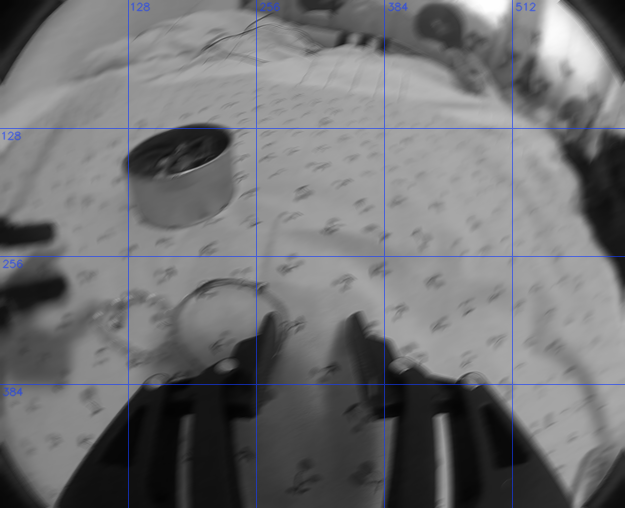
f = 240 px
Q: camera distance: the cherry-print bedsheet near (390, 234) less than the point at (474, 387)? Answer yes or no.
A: no
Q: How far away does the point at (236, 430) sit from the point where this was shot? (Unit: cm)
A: 8.7 centimetres
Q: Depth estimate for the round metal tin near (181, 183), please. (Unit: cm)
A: 13.9 centimetres
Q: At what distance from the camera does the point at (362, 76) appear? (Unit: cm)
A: 42.5 centimetres
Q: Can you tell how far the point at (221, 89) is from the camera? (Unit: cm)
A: 32.9 centimetres
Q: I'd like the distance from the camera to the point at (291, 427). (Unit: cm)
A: 9.1 centimetres
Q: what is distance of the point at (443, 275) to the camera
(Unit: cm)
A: 15.3 centimetres
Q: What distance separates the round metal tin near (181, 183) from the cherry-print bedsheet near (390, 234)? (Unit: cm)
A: 14.9 centimetres
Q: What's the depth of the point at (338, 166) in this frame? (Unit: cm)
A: 21.4 centimetres
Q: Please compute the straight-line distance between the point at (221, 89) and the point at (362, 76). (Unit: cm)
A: 31.5 centimetres
